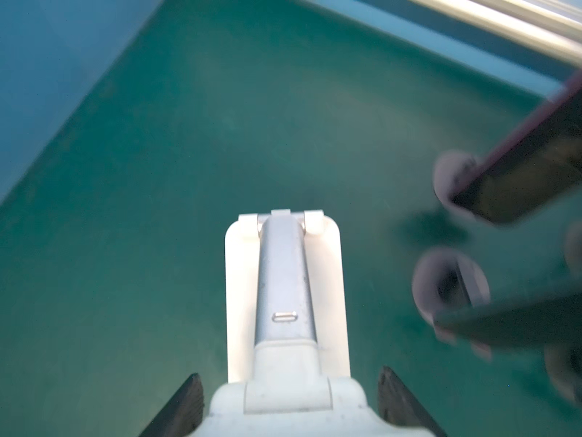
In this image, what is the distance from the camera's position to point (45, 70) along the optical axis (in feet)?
0.952

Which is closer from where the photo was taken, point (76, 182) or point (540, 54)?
point (76, 182)

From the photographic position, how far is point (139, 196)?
0.875ft

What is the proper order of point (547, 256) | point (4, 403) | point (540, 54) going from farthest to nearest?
point (540, 54) > point (547, 256) > point (4, 403)

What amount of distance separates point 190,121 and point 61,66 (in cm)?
16.3

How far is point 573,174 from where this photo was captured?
19.8 centimetres

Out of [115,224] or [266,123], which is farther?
[266,123]

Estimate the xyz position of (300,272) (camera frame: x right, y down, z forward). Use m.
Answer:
(0.004, 0.021, 0.099)

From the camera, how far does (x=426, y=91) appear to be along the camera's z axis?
1.169 ft

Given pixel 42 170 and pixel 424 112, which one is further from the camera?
pixel 424 112

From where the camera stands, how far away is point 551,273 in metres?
0.282

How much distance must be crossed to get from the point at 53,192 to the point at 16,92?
109mm

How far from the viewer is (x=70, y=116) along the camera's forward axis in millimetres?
293

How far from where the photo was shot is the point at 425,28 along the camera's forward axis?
0.360 m

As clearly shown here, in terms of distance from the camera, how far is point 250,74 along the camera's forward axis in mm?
338

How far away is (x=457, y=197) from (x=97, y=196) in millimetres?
382

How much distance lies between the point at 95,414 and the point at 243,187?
9.43 inches

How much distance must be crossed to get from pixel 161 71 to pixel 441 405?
0.474 metres

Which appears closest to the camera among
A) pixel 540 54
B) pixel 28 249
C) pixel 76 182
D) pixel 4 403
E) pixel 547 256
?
pixel 4 403

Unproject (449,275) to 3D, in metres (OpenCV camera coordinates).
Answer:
(0.174, 0.060, 0.268)

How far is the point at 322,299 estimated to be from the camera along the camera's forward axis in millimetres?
132

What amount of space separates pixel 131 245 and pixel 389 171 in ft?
0.993

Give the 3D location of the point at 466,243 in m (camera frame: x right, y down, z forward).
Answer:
(0.202, 0.028, 0.285)
